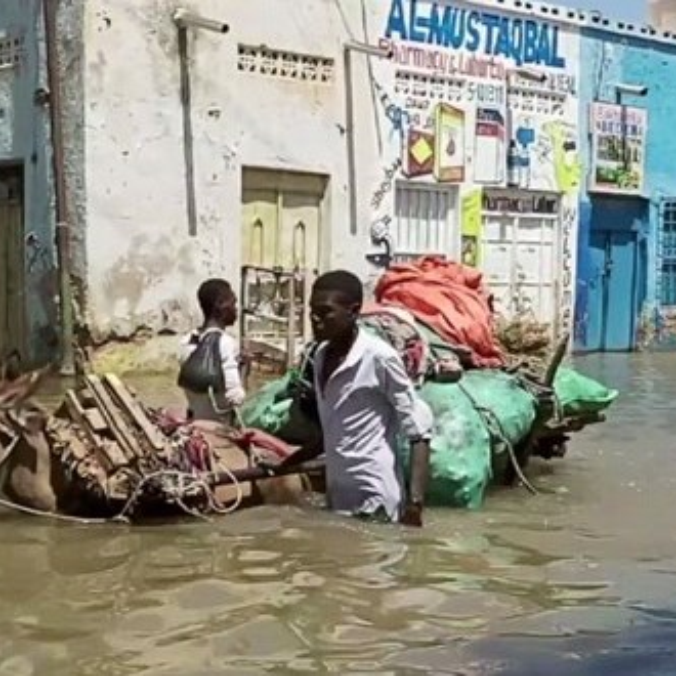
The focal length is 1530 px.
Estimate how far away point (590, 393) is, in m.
8.898
